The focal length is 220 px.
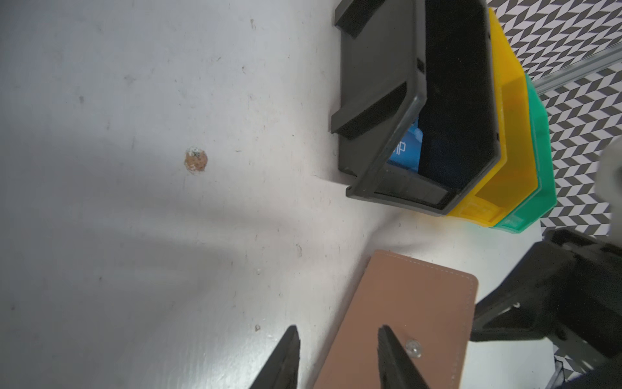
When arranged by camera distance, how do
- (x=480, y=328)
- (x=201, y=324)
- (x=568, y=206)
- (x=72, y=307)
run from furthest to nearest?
(x=568, y=206)
(x=480, y=328)
(x=201, y=324)
(x=72, y=307)

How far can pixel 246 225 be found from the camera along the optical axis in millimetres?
129

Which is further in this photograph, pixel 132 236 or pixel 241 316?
pixel 241 316

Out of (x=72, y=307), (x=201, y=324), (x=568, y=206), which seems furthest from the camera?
(x=568, y=206)

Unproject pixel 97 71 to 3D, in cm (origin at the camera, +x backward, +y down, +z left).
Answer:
(-9.7, -5.7, 10.3)

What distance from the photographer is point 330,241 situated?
0.165 metres

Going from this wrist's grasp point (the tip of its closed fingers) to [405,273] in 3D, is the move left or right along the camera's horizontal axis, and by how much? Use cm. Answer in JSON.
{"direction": "right", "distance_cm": 5.5}

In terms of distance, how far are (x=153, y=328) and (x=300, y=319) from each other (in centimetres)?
7.8

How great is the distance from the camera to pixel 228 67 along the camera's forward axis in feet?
0.433

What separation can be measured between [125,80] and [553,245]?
0.834ft

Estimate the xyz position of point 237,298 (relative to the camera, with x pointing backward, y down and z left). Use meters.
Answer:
(-0.122, 0.048, 0.051)

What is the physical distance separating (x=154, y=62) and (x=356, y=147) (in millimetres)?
121

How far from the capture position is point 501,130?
0.184 metres

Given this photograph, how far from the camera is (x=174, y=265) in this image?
4.22 inches

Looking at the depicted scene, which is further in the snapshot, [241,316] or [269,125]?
[269,125]

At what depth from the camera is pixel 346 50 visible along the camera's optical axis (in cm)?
18.4

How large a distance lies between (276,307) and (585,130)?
34.39 inches

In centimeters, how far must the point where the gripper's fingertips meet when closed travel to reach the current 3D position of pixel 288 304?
5.2

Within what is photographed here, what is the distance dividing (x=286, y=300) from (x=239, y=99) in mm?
122

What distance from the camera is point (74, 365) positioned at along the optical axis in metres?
0.085

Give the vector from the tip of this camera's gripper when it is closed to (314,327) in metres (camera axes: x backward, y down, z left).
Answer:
(-0.054, 0.026, 0.010)

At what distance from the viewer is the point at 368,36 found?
160 mm

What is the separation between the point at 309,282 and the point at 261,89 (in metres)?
0.126

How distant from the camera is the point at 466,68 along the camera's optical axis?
0.209 m

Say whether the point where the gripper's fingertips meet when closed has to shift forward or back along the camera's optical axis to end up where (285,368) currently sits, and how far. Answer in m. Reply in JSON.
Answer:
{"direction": "back", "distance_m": 0.028}

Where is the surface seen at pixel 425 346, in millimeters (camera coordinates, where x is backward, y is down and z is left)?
(-127, 75, -56)
